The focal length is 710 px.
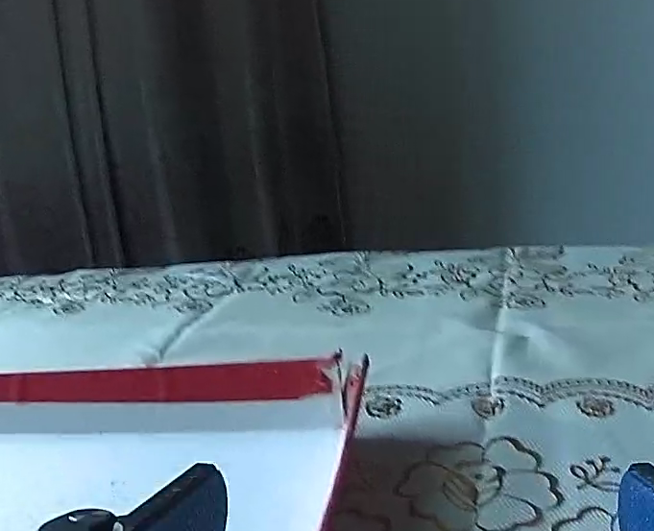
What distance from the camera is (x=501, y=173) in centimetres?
116.2

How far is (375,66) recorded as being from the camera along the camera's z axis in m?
1.262

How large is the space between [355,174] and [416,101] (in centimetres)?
19.5

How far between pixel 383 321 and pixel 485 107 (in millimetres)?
776

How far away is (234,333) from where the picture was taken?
1.562 feet

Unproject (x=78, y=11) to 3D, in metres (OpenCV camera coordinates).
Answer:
(-0.352, -0.352, 0.916)

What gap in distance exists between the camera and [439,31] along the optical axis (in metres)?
1.164

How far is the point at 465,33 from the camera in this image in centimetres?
113.4

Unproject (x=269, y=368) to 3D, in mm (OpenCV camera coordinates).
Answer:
(-28, 48, 337)

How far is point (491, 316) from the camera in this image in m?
0.451

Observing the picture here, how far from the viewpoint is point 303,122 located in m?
1.339

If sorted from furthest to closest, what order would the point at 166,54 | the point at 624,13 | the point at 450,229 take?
1. the point at 450,229
2. the point at 166,54
3. the point at 624,13

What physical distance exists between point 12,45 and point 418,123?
69.1cm

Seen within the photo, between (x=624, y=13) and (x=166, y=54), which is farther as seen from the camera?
(x=166, y=54)

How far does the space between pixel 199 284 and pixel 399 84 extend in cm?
76.9

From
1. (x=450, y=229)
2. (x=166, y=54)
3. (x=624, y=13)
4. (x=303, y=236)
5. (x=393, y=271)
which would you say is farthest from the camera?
(x=303, y=236)

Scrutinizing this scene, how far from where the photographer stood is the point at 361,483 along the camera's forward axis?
0.294 metres

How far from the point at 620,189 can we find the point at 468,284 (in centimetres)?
64.4

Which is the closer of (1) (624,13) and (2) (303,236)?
(1) (624,13)

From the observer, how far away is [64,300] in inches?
23.41

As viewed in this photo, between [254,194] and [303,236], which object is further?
[303,236]

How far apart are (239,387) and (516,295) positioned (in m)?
0.226

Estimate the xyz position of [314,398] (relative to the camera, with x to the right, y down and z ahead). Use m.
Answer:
(-0.006, 0.062, 0.333)
